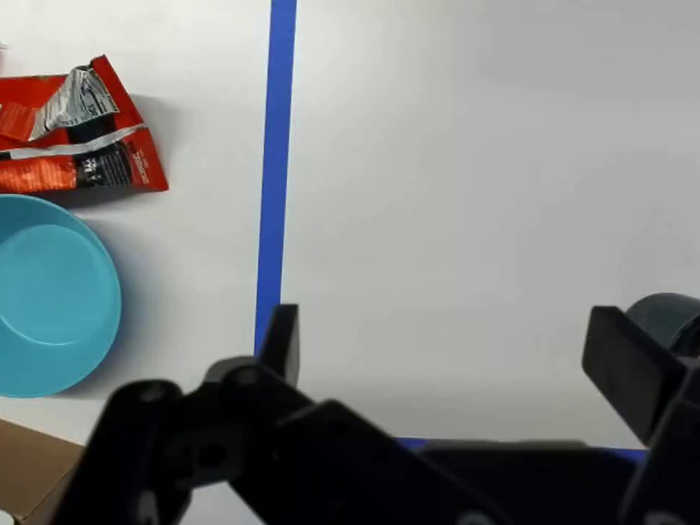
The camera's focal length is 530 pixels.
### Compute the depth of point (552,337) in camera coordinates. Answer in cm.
Close to 53.9 cm.

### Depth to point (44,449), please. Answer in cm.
It's about 51.5 cm away.

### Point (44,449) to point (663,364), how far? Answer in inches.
Around 22.0 in.

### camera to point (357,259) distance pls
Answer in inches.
Roughly 20.5 in.

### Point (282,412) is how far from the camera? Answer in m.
Roughly 0.100 m from the viewpoint.

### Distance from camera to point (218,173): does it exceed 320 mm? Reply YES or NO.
YES

